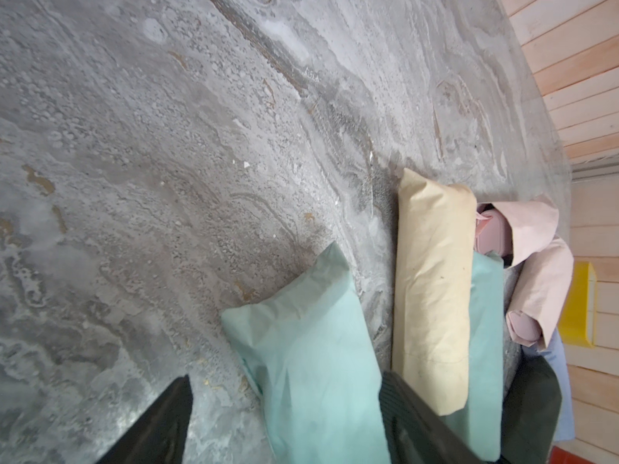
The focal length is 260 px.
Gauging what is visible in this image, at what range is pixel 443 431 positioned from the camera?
0.068m

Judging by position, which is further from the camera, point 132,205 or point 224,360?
point 224,360

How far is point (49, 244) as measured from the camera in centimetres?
9.1

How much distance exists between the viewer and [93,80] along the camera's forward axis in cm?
10.3

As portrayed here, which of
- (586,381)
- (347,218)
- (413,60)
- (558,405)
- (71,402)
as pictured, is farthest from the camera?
(586,381)

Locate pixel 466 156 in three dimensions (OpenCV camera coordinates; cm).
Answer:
(18.0, -8.2, 32.2)

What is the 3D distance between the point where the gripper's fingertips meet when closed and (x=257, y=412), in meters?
0.067

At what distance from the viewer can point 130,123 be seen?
0.361ft

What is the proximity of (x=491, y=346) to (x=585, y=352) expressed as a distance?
0.605 meters

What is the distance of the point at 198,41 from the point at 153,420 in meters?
0.155

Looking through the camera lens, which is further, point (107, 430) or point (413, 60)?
point (413, 60)

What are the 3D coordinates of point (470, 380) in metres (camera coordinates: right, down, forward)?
(0.131, 0.115, 0.225)

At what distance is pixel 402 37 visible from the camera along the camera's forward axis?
24.8 centimetres

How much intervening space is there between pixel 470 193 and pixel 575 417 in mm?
700

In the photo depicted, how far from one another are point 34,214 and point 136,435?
3.36 inches

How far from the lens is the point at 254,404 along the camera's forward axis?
5.54 inches

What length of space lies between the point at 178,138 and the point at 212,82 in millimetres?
35

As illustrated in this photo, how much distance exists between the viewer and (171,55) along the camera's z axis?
12.2 centimetres

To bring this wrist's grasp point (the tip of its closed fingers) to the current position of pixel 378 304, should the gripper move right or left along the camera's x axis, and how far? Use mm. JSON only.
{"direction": "right", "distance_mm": 62}

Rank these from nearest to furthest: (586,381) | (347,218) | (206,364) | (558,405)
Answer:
(206,364) < (347,218) < (558,405) < (586,381)

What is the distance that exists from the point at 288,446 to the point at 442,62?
349mm

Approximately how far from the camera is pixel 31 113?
0.090 metres

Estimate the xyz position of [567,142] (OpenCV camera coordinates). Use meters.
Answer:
(0.591, -0.193, 0.665)

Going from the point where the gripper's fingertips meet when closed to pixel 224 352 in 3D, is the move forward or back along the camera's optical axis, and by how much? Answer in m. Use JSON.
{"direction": "forward", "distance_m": 0.038}

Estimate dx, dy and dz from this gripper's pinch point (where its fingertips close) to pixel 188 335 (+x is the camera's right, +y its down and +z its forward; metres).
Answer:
(-0.050, -0.005, 0.027)

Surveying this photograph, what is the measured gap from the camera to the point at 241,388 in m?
0.136

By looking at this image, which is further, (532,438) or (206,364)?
(532,438)
